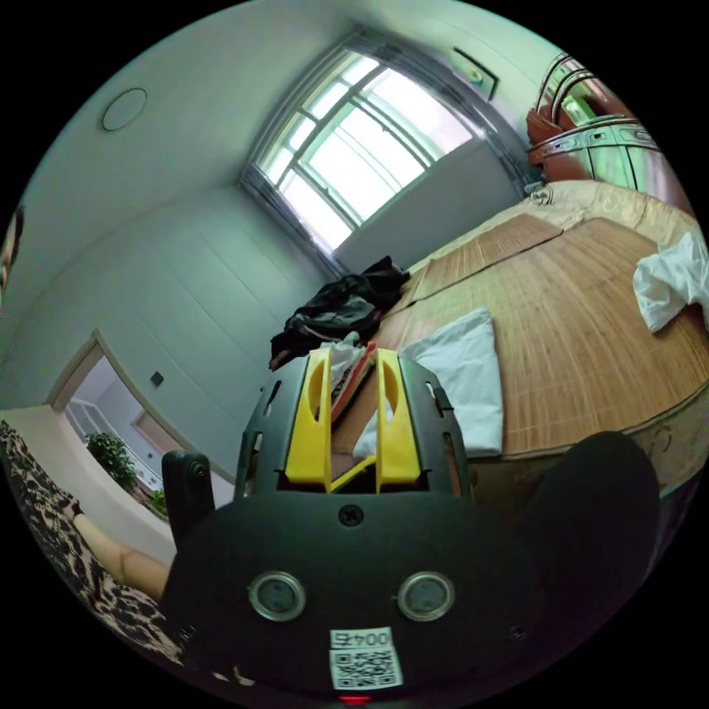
The 3D distance between pixel [426, 213] and pixel [229, 222] comes to 8.0 ft.
Seen from the camera, of pixel [484, 450] and pixel [250, 280] the further one is pixel [250, 280].
Along the camera's viewing axis, pixel [426, 213] is 5.9 ft out.
The estimated depth of pixel [229, 222] from the camera is 6.7 ft.
In camera coordinates, pixel [295, 281] has a depth of 8.4 ft.
A straight line from pixel [295, 281] to pixel [250, 280] would be 2.0 ft long.
